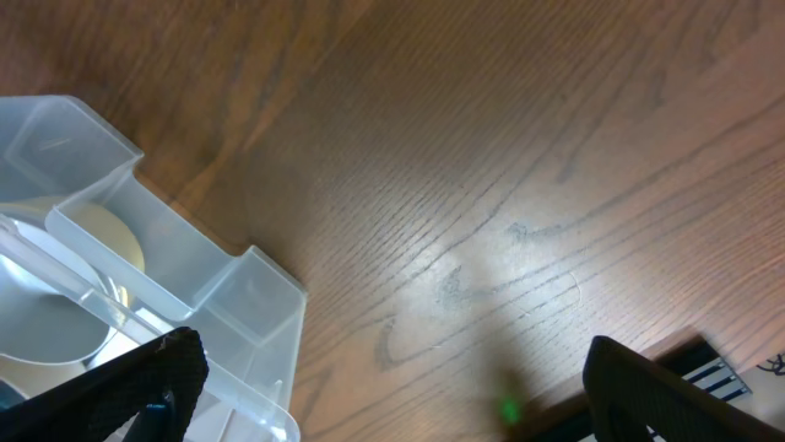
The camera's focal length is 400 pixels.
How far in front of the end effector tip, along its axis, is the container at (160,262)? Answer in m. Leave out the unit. 0.210
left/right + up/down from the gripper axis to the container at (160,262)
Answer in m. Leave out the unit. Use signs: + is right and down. (-0.191, 0.097)
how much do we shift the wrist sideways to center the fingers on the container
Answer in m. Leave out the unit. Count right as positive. -0.191
